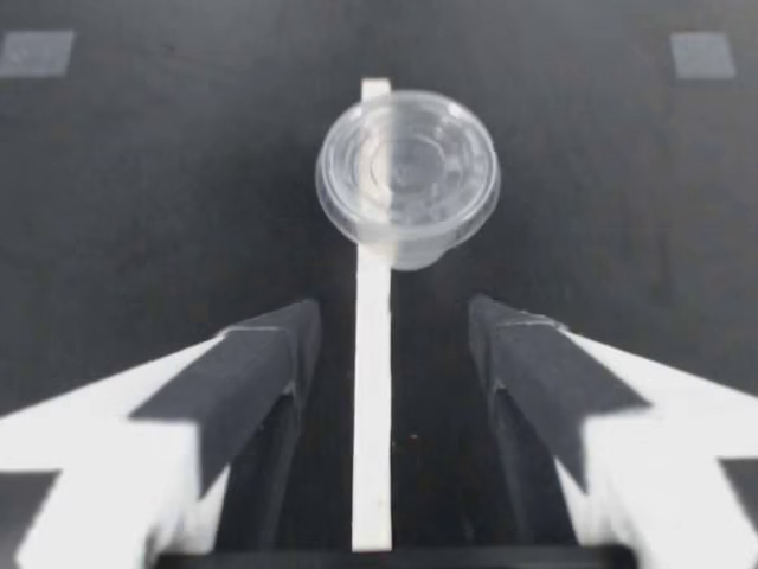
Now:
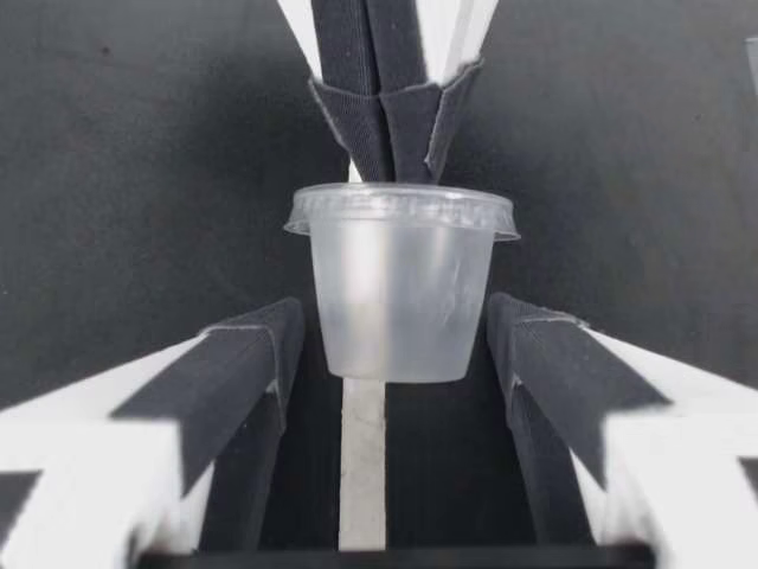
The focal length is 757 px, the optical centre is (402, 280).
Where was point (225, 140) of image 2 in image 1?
[265, 112]
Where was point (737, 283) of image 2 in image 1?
[663, 214]
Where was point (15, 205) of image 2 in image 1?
[103, 159]
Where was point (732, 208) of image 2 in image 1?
[660, 160]
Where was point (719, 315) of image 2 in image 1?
[650, 237]
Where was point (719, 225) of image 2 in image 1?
[649, 173]
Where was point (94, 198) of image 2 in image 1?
[164, 153]
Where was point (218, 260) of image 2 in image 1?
[260, 197]
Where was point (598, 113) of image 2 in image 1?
[555, 92]
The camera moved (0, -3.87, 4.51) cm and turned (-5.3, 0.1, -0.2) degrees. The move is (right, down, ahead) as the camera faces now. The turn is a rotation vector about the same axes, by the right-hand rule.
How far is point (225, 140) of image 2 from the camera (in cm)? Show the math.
Match in image 1: (265, 112)
Lens distortion: small
With the camera's turn undone = (265, 112) rotated by (5.3, -0.1, 0.2) degrees = (261, 36)
Disparity in y = 36 − 140 = -104 px
Pixels from centre = 36 − 280 = -244 px
Depth = (focal length × move down − pixels from centre × move ahead) ÷ disparity = (757 × (-3.87) − (-244) × 4.51) ÷ (-104) = (-2929.59 − (-1100.44)) ÷ (-104) = -1829.15 ÷ (-104) = 17.6 cm
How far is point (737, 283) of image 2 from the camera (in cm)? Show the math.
Match in image 1: (663, 214)
Lens distortion: small
With the camera's turn undone = (663, 214) rotated by (5.3, -0.1, 0.2) degrees = (665, 144)
Disparity in y = 144 − 283 = -139 px
Pixels from centre = 144 − 280 = -136 px
Depth = (focal length × move down − pixels from centre × move ahead) ÷ disparity = (757 × (-3.87) − (-136) × 4.51) ÷ (-139) = (-2929.59 − (-613.36)) ÷ (-139) = -2316.23 ÷ (-139) = 16.7 cm
